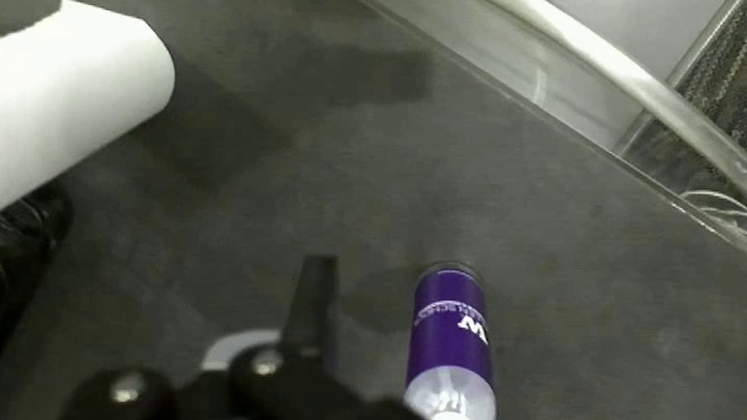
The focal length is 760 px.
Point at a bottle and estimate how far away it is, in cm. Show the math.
Location: (451, 337)
Endpoints: (408, 359), (491, 359)
Size in the image = 491 - 408 = 83 px
True size ≈ 4.5 cm
Depth = focal length * true size / size in the image = 760 * 4.5 / 83 = 41.2 cm
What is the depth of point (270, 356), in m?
0.114
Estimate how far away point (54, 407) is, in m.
0.571
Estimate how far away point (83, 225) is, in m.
0.519
